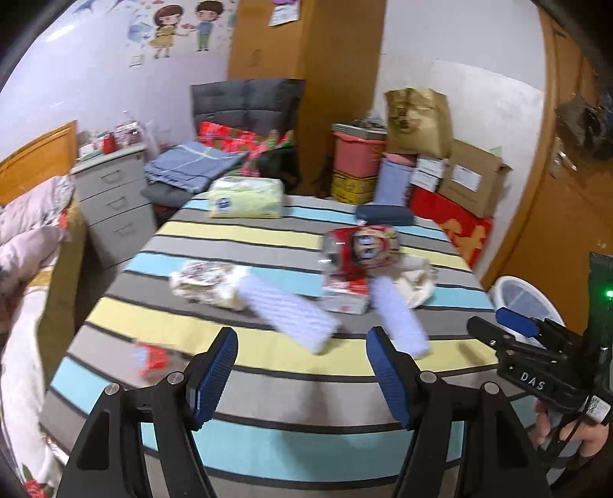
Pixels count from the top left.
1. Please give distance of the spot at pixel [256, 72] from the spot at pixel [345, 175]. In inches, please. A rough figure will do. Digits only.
30
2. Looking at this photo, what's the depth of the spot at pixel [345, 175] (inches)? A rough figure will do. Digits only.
43
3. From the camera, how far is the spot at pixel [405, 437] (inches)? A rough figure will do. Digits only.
6
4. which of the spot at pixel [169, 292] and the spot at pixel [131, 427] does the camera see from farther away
spot at pixel [169, 292]
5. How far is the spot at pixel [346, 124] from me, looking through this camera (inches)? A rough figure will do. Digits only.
40
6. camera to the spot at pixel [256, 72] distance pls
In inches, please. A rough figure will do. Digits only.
35
